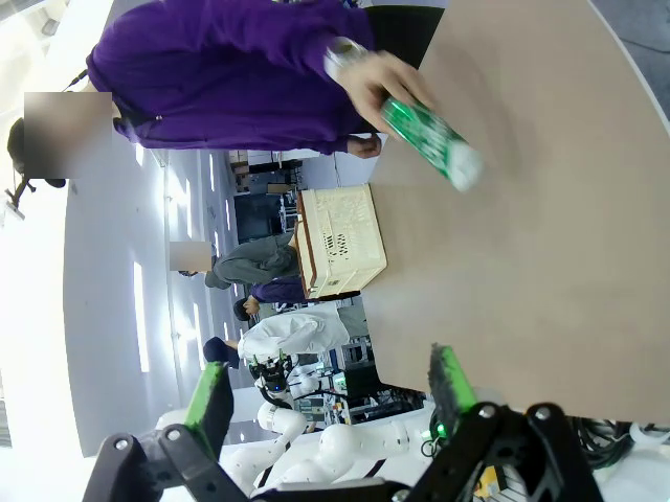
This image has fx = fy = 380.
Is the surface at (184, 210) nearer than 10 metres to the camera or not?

Yes

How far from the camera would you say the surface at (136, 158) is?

Its depth is about 3.66 metres.

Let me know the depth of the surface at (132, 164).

Approximately 3.53 metres.

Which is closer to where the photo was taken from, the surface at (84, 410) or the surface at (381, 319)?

The surface at (381, 319) is nearer the lens.

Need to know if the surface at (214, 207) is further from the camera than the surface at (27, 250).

Yes

